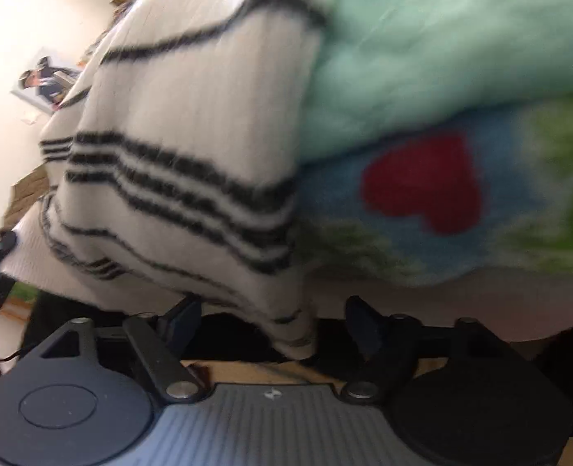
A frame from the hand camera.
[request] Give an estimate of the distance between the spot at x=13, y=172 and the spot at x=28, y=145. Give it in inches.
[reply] 7.7 inches or so.
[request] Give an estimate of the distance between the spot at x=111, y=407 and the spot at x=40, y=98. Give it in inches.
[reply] 88.3 inches or so.
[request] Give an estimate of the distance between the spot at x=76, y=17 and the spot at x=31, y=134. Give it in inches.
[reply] 42.3 inches or so.
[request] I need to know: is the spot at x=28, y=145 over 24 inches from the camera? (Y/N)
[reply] Y
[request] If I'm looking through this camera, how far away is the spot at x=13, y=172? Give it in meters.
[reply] It's about 1.288 meters away.
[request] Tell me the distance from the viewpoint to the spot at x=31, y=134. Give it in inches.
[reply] Around 53.9 inches.
